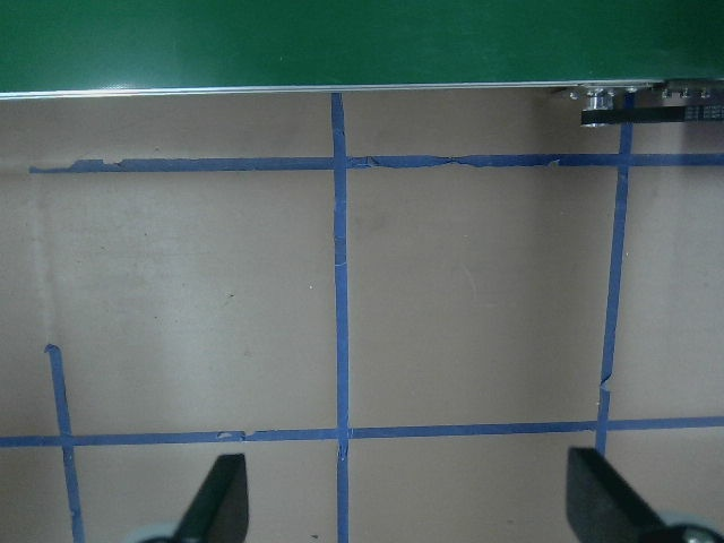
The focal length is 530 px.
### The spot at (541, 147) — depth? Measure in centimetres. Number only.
44

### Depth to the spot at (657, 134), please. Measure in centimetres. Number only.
44

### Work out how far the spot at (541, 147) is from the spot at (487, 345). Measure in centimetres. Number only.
18

